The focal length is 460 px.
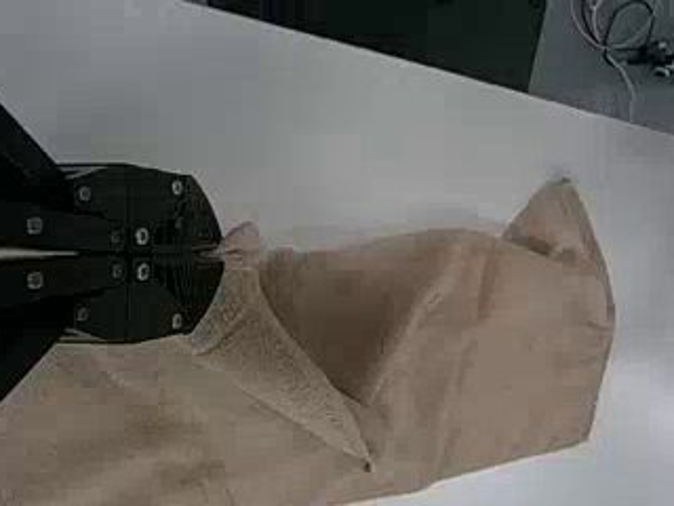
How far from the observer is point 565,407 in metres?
0.464

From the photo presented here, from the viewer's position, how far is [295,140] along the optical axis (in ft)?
0.991

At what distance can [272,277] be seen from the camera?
32.0 centimetres

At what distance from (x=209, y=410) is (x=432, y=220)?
0.213 meters

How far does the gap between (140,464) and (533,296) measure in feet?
1.065

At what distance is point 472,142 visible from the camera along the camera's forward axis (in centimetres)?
34.5

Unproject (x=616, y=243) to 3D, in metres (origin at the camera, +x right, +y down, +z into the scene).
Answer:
(0.279, -0.009, 0.433)

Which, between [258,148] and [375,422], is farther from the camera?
[375,422]

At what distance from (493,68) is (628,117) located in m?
0.842

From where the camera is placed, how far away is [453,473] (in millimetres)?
434

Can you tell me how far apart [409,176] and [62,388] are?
264mm

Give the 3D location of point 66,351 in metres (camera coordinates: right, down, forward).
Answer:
(-0.159, 0.058, 0.282)

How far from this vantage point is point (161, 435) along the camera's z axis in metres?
0.316

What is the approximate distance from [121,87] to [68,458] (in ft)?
0.752

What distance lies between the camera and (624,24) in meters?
1.314

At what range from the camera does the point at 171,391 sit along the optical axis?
12.13 inches

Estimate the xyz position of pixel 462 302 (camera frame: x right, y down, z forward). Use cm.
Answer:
(10.3, 4.0, 36.6)

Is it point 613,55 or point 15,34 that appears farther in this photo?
point 613,55

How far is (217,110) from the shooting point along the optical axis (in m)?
0.282

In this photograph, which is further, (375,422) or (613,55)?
(613,55)

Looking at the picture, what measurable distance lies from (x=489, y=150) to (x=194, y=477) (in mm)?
327

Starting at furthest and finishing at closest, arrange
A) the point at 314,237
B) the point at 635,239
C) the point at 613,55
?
the point at 613,55 → the point at 635,239 → the point at 314,237

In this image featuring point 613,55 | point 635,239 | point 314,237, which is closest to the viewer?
point 314,237
